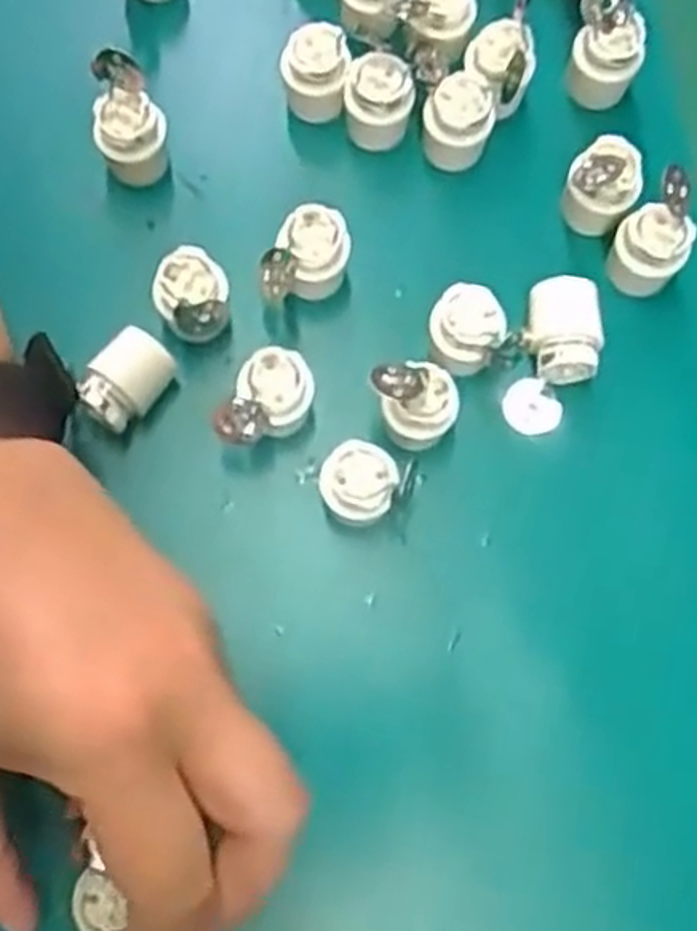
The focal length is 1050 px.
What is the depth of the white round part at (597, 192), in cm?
31.6
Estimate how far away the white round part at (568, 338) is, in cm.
31.1
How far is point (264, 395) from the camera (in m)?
0.296
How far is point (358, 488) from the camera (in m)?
0.289
